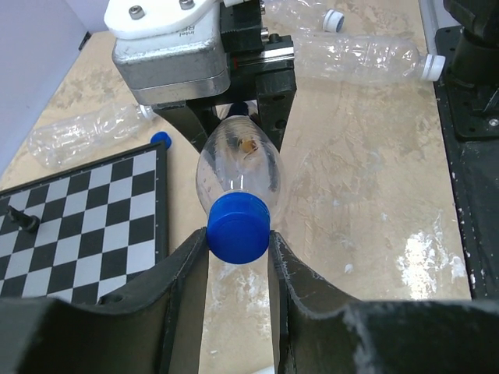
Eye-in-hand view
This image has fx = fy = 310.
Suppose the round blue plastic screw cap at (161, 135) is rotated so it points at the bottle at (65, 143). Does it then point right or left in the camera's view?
Left.

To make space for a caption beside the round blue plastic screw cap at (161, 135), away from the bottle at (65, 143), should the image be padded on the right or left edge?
Right.

